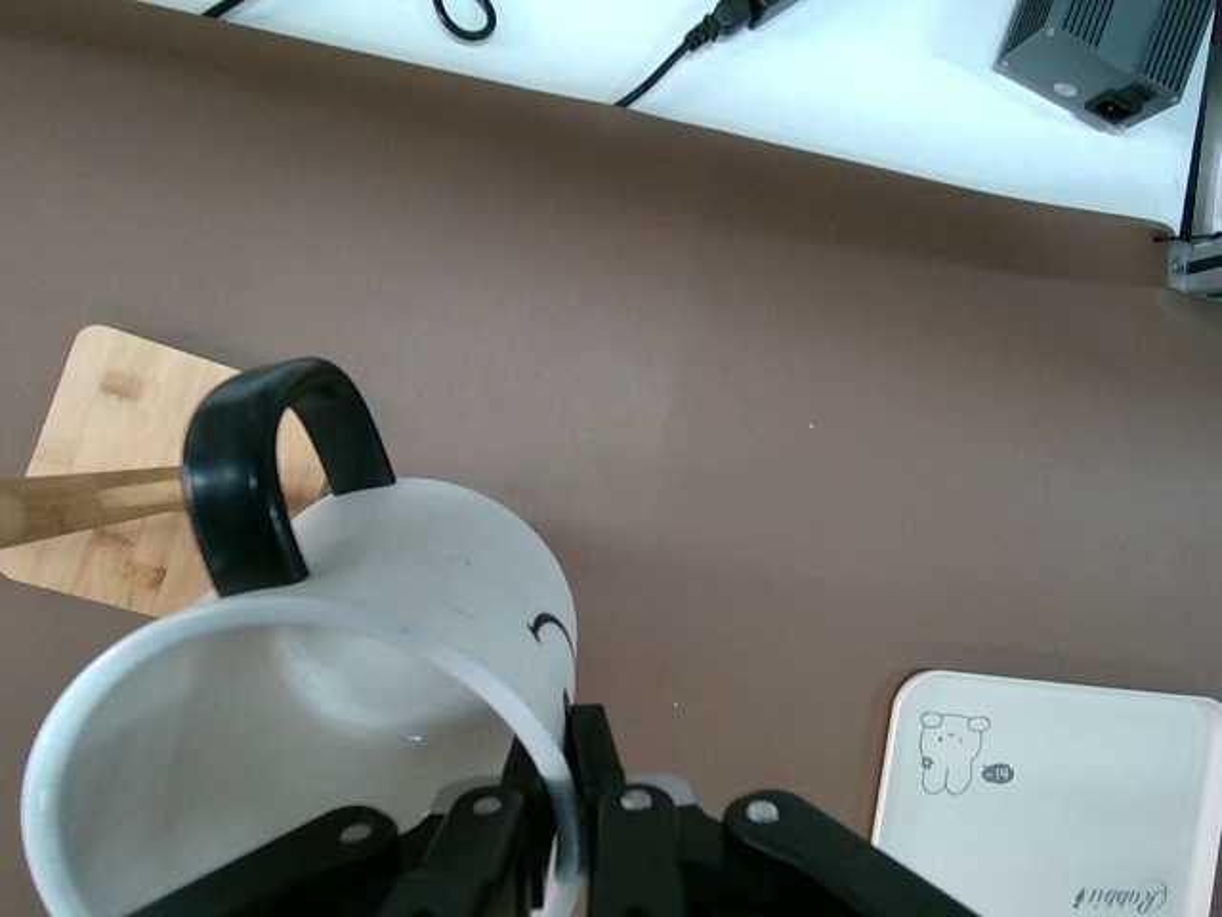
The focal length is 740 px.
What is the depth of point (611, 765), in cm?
13.3
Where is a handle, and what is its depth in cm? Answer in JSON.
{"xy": [58, 505], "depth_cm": 29.2}
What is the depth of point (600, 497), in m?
0.506
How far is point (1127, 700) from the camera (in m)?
0.588
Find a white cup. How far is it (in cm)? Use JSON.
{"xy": [379, 679], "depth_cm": 20.1}
